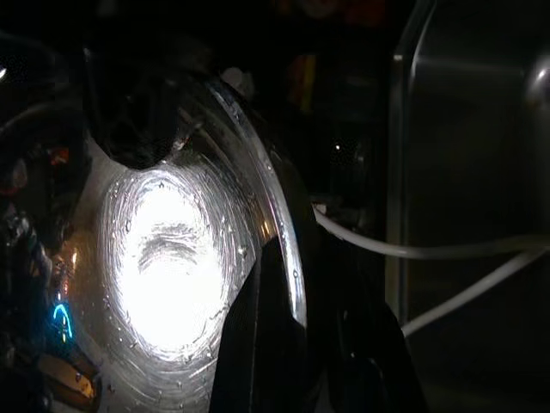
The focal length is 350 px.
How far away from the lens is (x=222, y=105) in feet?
0.32

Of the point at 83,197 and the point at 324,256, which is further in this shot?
the point at 83,197

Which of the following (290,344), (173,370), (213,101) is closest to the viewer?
(290,344)

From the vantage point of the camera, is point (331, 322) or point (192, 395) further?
point (192, 395)

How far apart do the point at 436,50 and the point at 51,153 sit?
1.578ft

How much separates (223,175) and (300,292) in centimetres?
5.9

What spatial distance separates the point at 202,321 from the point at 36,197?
93 mm

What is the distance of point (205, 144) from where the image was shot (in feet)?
0.39

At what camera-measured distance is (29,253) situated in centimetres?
15.6

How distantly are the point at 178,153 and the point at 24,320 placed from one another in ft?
0.34

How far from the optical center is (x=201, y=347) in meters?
0.13

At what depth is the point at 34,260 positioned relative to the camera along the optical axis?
0.16 meters

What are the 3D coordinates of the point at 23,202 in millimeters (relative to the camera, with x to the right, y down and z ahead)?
(-111, -1, 153)

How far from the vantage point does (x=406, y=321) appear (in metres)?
0.39

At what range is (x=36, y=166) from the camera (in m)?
0.15

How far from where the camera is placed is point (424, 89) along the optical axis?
0.49m

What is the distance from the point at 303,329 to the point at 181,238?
81 mm

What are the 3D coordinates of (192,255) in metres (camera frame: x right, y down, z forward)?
(-0.033, 0.020, 0.137)

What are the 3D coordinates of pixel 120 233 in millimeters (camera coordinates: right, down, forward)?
(-70, 13, 157)

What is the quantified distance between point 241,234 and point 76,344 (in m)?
0.10

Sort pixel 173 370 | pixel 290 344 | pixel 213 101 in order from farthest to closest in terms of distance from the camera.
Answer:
pixel 173 370, pixel 213 101, pixel 290 344

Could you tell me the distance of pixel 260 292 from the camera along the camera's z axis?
0.07 meters

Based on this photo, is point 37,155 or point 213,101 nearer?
point 213,101
